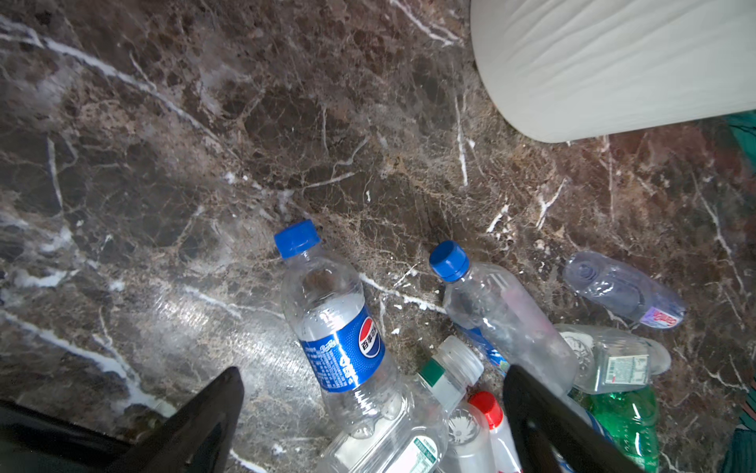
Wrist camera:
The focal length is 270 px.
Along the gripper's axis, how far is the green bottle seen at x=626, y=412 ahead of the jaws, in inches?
Approx. 4.8 inches.
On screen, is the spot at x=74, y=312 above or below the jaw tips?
In the frame, the spot at x=74, y=312 is above the jaw tips.
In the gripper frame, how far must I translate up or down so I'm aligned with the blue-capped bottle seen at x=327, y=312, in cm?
For the arm to point straight at the blue-capped bottle seen at x=327, y=312, its up/down shift in gripper coordinates is 4.1 centimetres down.
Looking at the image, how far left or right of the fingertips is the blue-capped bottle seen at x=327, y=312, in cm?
It comes to 2.8 centimetres left.
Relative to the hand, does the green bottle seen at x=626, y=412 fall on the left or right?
Right.
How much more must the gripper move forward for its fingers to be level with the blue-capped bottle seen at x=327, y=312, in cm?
7.6 centimetres in the pointing direction.
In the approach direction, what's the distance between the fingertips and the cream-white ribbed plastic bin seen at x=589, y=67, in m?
It's 0.160 metres.
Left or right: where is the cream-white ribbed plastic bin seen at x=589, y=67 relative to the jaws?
right
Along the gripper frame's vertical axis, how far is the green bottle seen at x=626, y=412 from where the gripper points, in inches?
The gripper's vertical error to the green bottle seen at x=626, y=412, expressed in its own frame, is 9.1 inches down.
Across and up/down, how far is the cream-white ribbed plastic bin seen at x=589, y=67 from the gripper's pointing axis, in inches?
Move the gripper 6.4 inches right and 3.9 inches up.
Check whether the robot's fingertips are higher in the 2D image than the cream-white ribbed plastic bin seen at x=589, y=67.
No.
